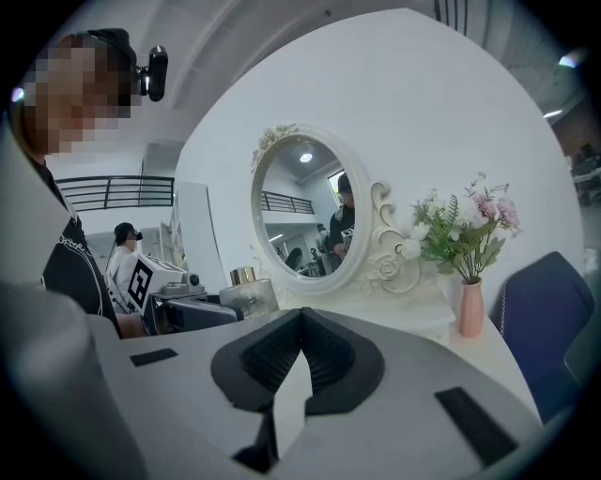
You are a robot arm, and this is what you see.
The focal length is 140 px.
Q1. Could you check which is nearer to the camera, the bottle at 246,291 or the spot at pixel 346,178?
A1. bottle at 246,291

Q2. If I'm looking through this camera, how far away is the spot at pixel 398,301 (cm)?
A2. 32.9

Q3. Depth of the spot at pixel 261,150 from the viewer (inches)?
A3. 22.3

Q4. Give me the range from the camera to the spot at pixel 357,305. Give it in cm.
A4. 40.6

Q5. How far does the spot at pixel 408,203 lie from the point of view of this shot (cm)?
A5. 31.1

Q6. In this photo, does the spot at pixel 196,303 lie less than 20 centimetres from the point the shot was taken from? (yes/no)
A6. Yes.

